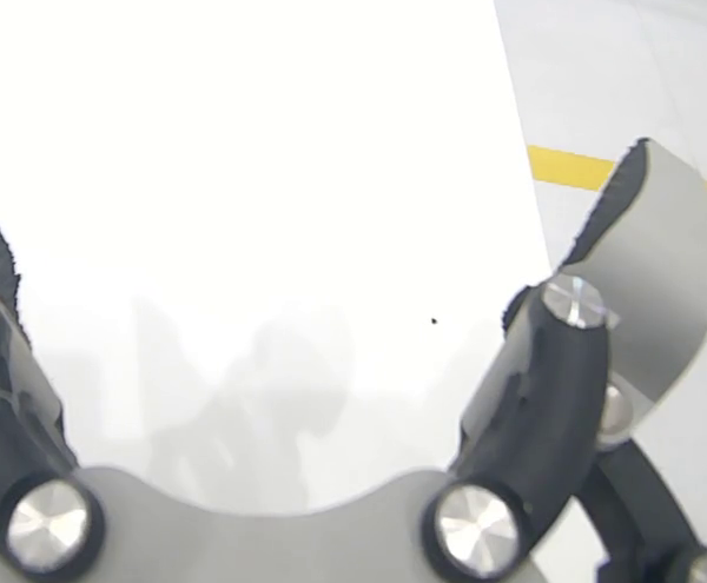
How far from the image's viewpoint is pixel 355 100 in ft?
0.881

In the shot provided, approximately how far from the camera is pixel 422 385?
0.754 ft

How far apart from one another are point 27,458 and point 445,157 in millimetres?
235

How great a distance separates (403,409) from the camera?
0.224 metres

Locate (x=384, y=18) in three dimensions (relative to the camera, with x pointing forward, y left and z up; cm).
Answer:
(29.6, -2.0, 14.9)

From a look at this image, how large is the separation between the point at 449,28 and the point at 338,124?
10.3 centimetres

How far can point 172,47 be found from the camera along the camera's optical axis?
0.248 metres

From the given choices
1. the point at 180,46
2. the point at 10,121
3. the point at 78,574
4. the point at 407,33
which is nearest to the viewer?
the point at 78,574

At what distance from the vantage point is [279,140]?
0.248 m

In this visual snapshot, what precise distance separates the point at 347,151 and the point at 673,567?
205 mm

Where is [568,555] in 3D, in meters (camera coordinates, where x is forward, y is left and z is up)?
(0.220, -0.070, -0.086)

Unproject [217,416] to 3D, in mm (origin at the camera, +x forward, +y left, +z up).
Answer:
(203, 46, -42)

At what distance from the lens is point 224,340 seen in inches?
8.34

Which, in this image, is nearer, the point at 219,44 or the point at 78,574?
the point at 78,574

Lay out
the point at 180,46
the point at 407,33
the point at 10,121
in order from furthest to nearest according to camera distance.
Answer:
the point at 407,33 > the point at 180,46 > the point at 10,121

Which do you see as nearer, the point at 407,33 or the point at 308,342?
the point at 308,342

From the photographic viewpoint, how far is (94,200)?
0.699 ft

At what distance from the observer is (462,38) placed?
12.04 inches

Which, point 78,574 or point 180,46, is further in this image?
point 180,46

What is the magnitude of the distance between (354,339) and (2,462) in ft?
0.540

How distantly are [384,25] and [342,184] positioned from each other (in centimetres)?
10.9

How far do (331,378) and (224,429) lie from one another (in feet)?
0.139

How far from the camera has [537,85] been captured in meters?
1.442
